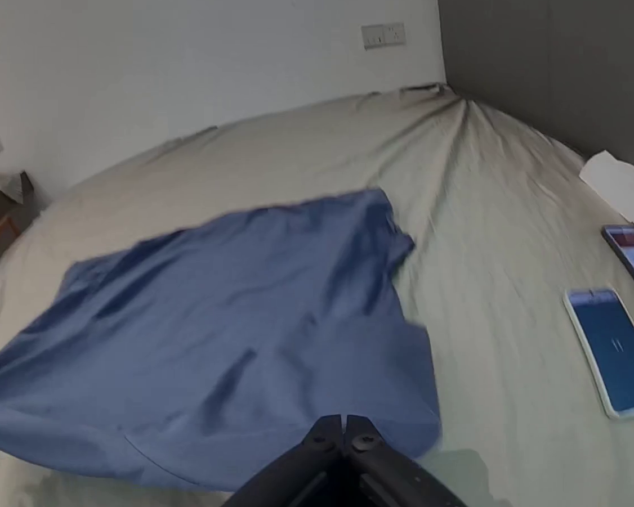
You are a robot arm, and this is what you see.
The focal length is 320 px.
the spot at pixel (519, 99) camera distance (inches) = 26.9
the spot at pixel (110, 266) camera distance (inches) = 18.3
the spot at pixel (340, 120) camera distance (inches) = 37.6
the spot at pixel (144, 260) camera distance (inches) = 18.1
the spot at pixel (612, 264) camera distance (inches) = 11.2
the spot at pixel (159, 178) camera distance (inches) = 36.6
